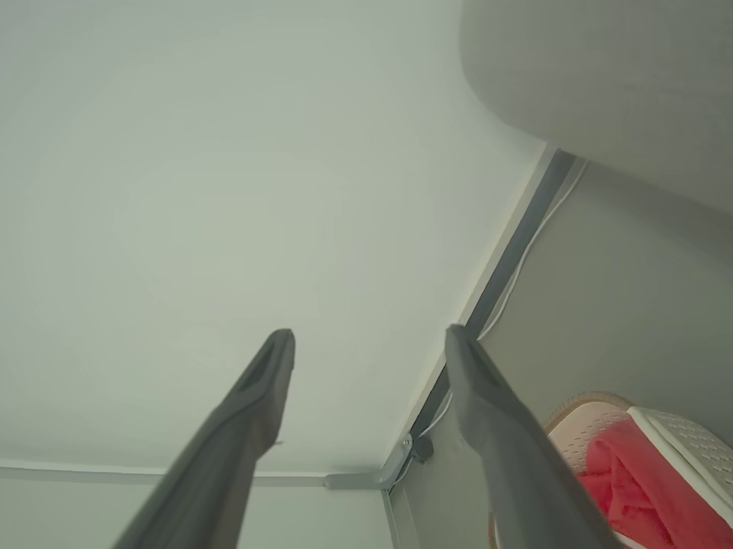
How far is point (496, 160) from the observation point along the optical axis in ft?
2.24

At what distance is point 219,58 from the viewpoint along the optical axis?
52.4 cm

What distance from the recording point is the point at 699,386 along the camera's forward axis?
0.42m

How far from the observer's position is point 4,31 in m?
0.46

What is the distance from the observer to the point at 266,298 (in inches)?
28.38

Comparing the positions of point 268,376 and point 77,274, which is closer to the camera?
point 268,376

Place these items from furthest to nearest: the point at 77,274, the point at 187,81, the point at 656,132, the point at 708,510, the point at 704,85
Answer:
the point at 77,274
the point at 187,81
the point at 708,510
the point at 656,132
the point at 704,85

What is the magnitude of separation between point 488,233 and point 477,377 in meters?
0.71

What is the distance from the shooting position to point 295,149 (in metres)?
0.60

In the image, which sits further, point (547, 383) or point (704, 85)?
point (547, 383)

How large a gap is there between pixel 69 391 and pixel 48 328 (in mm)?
159

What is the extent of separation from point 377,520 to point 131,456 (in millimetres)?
636

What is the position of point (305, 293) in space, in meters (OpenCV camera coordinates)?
(-0.121, 0.038, 0.733)

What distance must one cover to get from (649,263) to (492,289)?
31.8 cm

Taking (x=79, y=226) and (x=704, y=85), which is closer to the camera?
(x=704, y=85)

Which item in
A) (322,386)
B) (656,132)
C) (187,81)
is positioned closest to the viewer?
(656,132)

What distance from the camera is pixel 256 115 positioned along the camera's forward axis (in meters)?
0.57

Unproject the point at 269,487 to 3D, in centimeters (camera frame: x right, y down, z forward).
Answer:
(-25.6, 55.7, 93.6)

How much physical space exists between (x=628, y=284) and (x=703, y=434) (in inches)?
9.34

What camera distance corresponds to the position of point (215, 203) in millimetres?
615

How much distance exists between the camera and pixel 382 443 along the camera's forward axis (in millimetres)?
1020

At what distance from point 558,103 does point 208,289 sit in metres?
0.61

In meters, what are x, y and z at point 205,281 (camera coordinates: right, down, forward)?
(-0.292, 0.013, 0.676)
